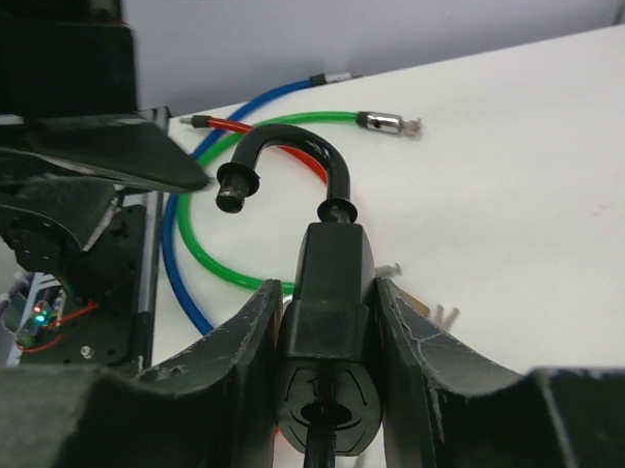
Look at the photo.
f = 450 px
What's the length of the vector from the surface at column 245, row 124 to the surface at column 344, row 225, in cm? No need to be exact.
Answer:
49cm
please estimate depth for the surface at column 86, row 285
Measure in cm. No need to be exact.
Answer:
42cm
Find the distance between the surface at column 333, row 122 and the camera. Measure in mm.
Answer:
590mm
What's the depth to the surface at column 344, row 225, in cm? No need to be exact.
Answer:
13cm
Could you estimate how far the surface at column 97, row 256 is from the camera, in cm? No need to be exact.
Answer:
41cm
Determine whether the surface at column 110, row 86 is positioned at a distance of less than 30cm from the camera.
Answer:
yes
